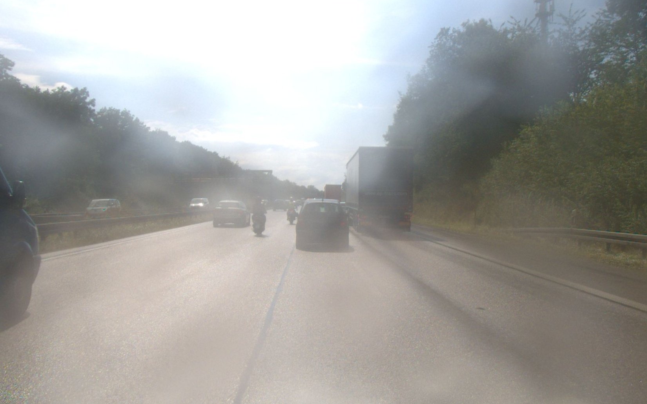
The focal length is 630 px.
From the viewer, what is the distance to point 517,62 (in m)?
49.1

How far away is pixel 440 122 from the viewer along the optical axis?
53.4m

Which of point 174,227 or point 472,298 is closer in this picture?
point 472,298

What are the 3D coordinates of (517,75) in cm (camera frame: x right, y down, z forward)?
(1544, -960, 5029)

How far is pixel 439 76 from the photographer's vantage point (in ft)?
205

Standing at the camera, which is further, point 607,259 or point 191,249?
point 191,249

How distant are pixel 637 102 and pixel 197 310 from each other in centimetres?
2194

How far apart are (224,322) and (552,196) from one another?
25.6 meters

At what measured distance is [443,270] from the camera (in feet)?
46.9

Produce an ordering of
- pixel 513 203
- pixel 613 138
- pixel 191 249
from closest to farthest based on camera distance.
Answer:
pixel 191 249 → pixel 613 138 → pixel 513 203

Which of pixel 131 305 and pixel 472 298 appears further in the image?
pixel 472 298

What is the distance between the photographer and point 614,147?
24.6m

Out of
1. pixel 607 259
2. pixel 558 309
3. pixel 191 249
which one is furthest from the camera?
pixel 191 249

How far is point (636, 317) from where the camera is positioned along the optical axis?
28.2 feet

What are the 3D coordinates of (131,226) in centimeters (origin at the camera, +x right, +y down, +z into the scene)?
(-822, 101, 2713)

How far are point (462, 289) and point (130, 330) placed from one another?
5.93m

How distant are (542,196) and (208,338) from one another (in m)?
26.9

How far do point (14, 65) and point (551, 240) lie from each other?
6908cm

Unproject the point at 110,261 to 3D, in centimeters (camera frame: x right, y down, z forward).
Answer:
(-522, 139, 1555)

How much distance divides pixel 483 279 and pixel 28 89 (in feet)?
234

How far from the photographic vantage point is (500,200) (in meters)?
38.1

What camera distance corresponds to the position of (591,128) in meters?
28.0

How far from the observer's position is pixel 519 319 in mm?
8263
